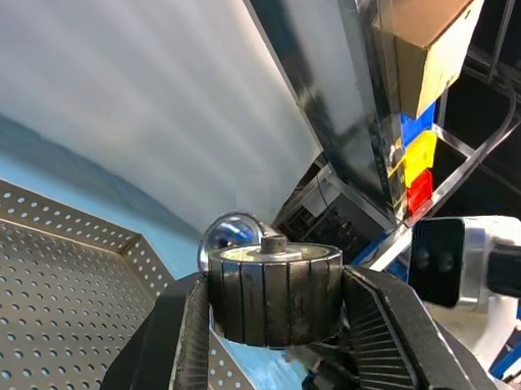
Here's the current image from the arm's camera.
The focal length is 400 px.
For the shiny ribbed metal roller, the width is 1.3 inches.
